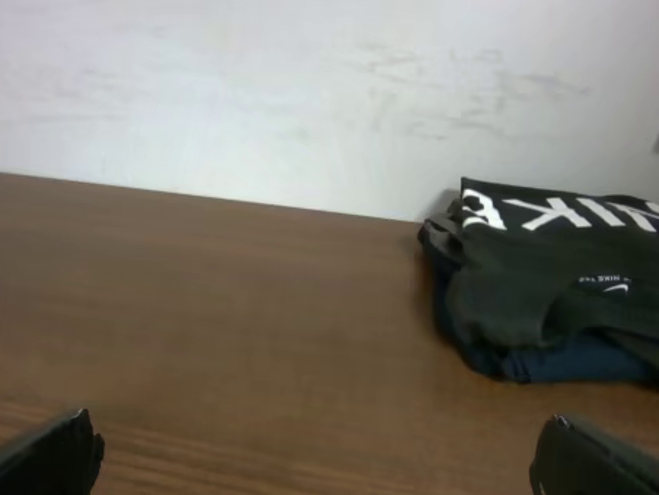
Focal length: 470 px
The sideways correction needed to align the end effector with the black garment near (x=585, y=263) is twenty-two centimetres to the right.
Only counting the approach direction, the black garment near (x=585, y=263) is forward of the fingertip plane by twenty-nine centimetres.
